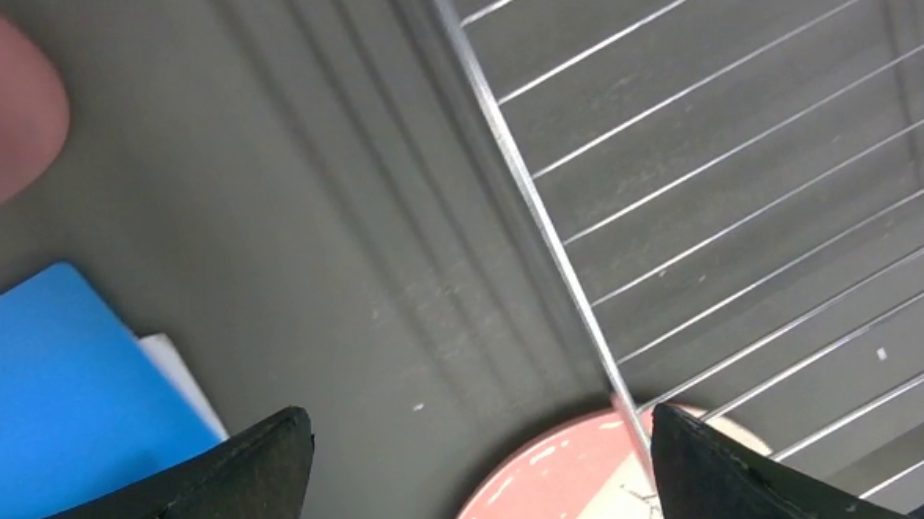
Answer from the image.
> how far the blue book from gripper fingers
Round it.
About 20 centimeters
